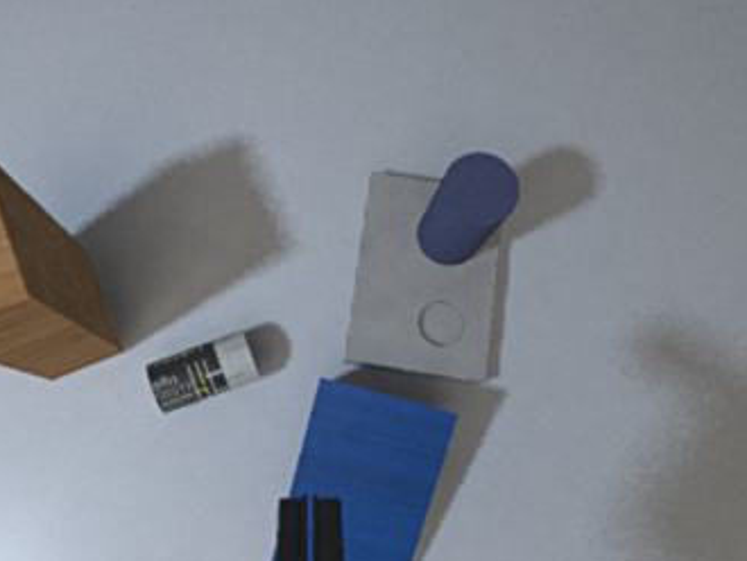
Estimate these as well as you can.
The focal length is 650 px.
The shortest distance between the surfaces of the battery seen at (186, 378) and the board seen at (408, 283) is 43 mm.
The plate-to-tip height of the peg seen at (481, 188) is 62 mm.
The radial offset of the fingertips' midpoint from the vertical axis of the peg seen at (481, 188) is 146 mm.
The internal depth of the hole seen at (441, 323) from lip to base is 4 mm.
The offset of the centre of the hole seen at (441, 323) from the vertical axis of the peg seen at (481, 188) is 48 mm.
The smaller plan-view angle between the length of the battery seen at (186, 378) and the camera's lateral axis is 22 deg.
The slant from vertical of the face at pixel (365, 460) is 67 deg.
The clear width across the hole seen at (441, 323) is 24 mm.
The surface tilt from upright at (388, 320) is 90 deg.
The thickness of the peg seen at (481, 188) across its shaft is 34 mm.
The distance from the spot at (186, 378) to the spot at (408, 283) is 121 mm.
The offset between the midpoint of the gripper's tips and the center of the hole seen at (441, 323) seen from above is 105 mm.
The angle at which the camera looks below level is 74 deg.
